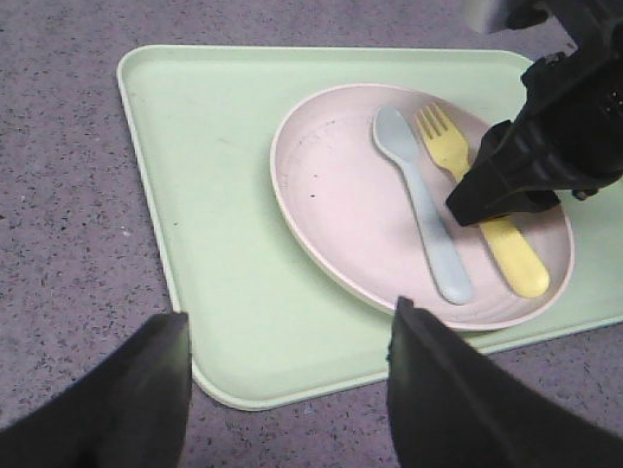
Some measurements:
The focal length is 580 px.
**Camera distance of the green tray @ (207, 192) (cm)? Return JSON.**
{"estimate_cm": 35.0}

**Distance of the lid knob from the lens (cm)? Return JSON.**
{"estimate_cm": null}

**Point to a blue spoon. Return JSON.**
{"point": [419, 198]}

**Can you see the plate? Return JSON.**
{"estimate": true}

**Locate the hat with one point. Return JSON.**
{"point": null}

